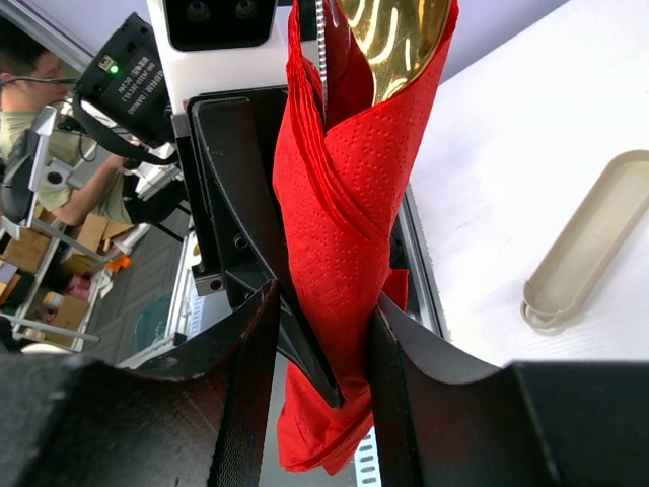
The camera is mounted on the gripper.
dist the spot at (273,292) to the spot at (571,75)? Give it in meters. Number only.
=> 0.555
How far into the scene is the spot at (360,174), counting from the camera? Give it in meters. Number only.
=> 0.099
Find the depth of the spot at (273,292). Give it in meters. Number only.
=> 0.134
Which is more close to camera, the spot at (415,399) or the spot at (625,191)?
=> spot at (415,399)
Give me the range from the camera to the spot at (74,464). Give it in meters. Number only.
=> 0.036
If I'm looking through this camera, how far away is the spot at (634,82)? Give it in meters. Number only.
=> 0.451
